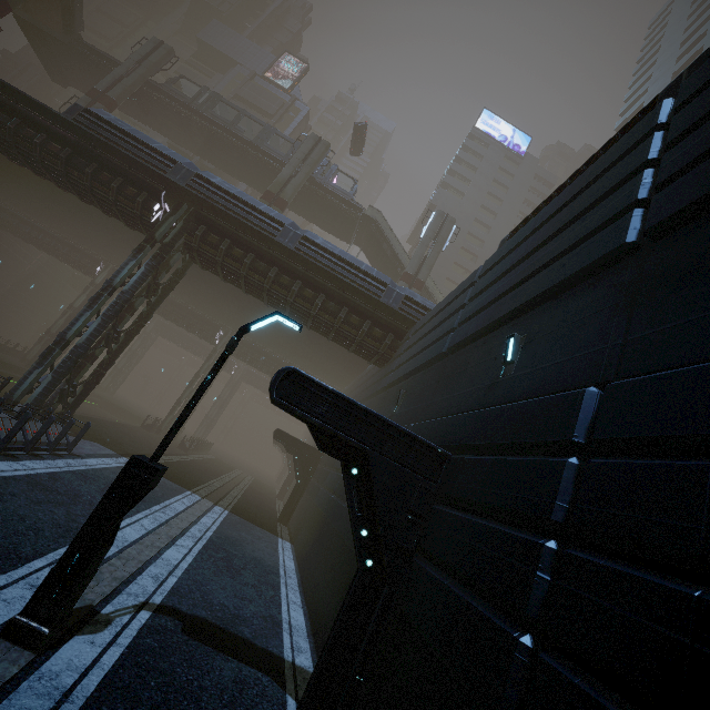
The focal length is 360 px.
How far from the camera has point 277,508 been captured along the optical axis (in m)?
27.6

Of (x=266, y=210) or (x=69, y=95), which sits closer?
(x=266, y=210)

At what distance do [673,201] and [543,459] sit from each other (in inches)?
151

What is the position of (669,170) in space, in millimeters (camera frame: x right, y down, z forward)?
(4544, -2669, 5129)

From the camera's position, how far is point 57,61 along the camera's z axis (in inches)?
1387

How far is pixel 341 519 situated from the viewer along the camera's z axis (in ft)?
37.7

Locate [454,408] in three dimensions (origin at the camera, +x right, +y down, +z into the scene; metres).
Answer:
(2.33, 1.26, 8.33)

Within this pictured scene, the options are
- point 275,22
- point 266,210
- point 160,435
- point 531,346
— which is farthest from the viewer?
point 275,22

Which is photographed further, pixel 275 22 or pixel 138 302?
pixel 275 22

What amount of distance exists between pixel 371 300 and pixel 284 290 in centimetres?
440

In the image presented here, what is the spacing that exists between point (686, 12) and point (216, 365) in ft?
229

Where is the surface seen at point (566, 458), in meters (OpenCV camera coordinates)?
(2.46, 1.21, 4.14)

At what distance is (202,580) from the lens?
29.3ft

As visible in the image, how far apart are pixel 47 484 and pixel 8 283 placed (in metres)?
46.7

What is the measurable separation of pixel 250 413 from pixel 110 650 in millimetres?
69307

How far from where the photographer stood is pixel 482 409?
21.9 feet

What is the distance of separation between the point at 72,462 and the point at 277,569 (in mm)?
8292

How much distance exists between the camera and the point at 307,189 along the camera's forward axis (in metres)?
34.7

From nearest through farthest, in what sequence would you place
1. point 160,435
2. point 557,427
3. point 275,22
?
1. point 557,427
2. point 160,435
3. point 275,22

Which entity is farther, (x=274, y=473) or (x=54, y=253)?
(x=274, y=473)

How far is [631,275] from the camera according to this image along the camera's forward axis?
5031 millimetres

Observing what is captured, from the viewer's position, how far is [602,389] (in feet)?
15.2

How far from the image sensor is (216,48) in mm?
54281
